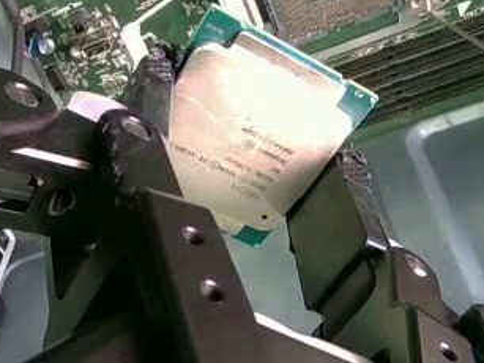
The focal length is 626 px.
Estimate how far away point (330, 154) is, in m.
0.15
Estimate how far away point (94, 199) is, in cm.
11.1
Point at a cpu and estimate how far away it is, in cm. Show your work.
Pixel: (259, 127)
Opposite edges: (173, 89), (321, 173)
Span in pixels = sqrt((321 - 173)**2 + (173 - 89)**2) = 170 px
True span ~ 4.2 cm
Distance = focal length * true span / span in pixels = 626 * 4.2 / 170 = 15.5 cm
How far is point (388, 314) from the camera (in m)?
0.11
